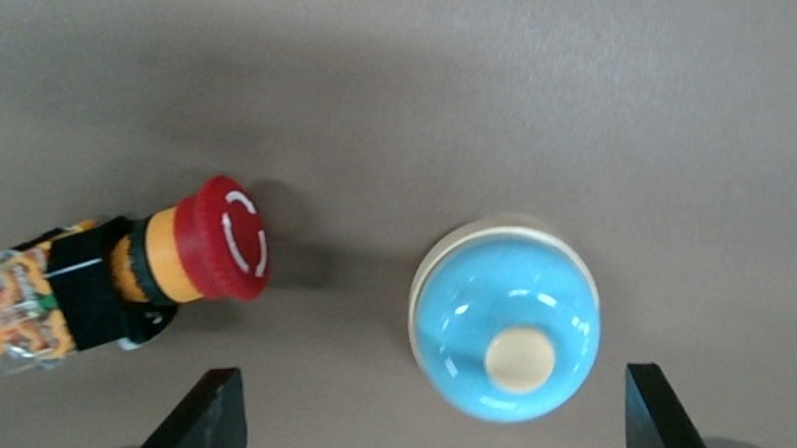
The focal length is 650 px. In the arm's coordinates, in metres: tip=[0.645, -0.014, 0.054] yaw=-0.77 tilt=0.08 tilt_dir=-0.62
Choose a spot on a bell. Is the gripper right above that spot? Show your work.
Bell: pixel (502, 319)
Where the gripper would land: (431, 332)
Error right in the picture ~ 0.021 m
Error up in the picture ~ 0.006 m
Picture right, in the arm's axes = (cos(yaw), sin(yaw)) = (cos(-0.77), sin(-0.77)) = (0.718, -0.696)
Picture up, in the arm's axes = (-sin(yaw), cos(yaw)) = (0.696, 0.718)
Move = error right * picture right + error up * picture up = 0.021 * (0.718, -0.696) + 0.006 * (0.696, 0.718) = (0.019, -0.010) m
New position = tip + move = (0.645, -0.014) + (0.019, -0.010) = (0.664, -0.024) m
Distance to move = sqrt(0.019**2 + (-0.010)**2) = 0.021 m
Lined up (within 0.02 m)? 0.021 >= 0.02, so no
